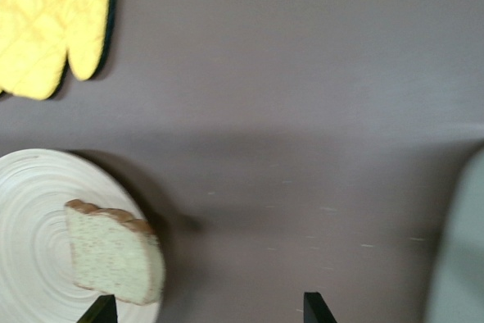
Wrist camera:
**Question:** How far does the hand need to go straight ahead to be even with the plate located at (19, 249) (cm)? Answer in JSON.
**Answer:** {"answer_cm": 28}

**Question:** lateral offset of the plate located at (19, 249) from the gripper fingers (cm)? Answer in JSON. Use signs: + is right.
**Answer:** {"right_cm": -29}

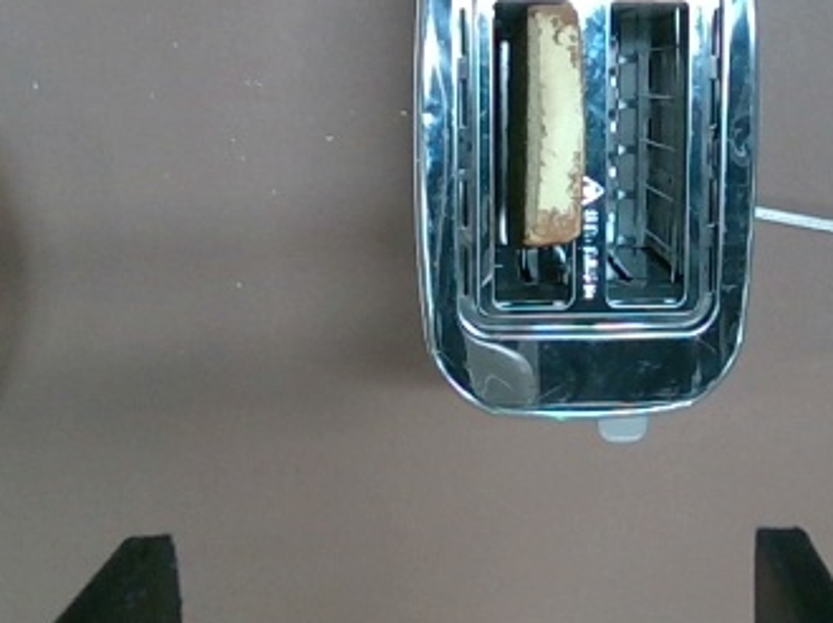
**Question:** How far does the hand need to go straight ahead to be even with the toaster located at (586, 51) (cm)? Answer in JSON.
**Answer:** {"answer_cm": 29}

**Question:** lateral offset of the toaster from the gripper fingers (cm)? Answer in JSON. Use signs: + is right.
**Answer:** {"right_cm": 4}

